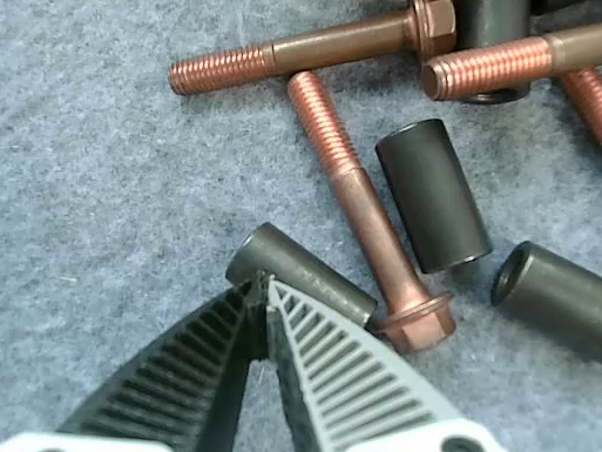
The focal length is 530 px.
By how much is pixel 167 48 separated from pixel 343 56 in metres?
0.051

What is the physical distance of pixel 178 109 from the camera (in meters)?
0.146

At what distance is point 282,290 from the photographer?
0.396 ft

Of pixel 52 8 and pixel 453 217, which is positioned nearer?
pixel 453 217

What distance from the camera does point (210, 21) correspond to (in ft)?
0.483

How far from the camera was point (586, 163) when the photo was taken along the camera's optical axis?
133mm

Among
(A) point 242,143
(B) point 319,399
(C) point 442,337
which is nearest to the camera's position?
(B) point 319,399

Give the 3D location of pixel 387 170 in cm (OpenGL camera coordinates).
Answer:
(2.1, 1.3, -12.7)

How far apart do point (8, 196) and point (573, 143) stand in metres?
0.153

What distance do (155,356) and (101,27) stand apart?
0.101 m

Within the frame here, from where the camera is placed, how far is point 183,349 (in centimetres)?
10.2

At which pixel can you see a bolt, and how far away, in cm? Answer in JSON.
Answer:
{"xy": [364, 207], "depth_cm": 12.9}

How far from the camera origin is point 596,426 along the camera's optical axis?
128 mm

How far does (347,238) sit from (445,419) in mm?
62

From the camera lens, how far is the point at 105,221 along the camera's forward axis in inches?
5.76

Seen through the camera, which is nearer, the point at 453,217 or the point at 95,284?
the point at 453,217

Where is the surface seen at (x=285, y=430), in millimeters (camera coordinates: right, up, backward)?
(-4, -52, -137)

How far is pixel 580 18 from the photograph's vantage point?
0.136 metres
